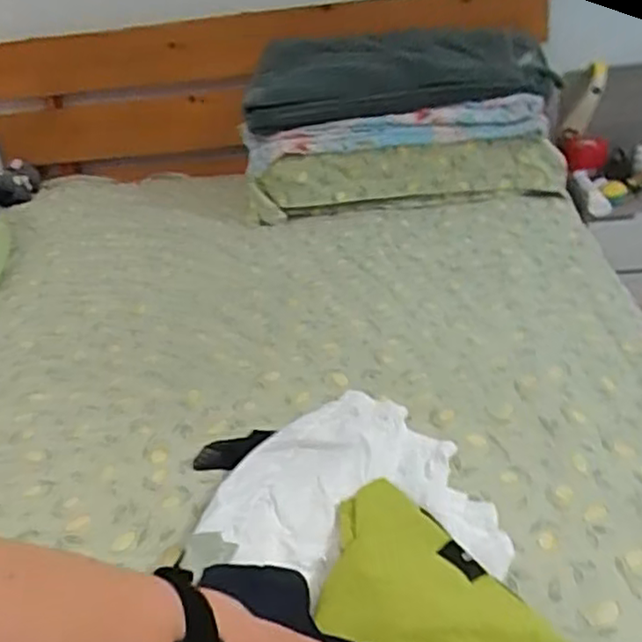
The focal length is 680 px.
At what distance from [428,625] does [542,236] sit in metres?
0.905

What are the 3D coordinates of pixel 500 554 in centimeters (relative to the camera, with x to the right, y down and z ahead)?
(17.2, 22.3, 64.9)

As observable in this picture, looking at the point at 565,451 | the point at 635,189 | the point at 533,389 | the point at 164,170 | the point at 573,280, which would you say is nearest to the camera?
the point at 565,451

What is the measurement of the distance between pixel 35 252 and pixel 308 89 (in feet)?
2.165

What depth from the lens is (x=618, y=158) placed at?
5.519 ft

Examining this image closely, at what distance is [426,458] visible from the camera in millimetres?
781

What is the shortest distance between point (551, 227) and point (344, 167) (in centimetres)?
43.7

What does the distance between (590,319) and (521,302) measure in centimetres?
11.3

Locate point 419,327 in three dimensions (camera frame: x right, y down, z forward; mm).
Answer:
(154, 10, 1056)

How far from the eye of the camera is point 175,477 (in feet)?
2.647

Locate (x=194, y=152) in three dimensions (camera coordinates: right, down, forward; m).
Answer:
(-0.329, -0.439, 1.768)

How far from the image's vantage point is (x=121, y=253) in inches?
56.05

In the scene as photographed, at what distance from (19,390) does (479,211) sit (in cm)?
92.4

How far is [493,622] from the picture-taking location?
0.571 meters

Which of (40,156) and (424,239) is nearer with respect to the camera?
(424,239)

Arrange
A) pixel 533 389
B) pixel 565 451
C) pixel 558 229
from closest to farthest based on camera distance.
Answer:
pixel 565 451 → pixel 533 389 → pixel 558 229

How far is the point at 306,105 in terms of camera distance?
4.534 feet

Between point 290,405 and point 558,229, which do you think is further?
point 558,229

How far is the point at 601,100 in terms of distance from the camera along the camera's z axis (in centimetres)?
162.5

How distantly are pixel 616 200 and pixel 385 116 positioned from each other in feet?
2.005

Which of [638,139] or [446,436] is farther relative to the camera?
[638,139]

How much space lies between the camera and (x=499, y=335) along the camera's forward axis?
101.1cm

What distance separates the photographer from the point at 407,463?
30.63 inches
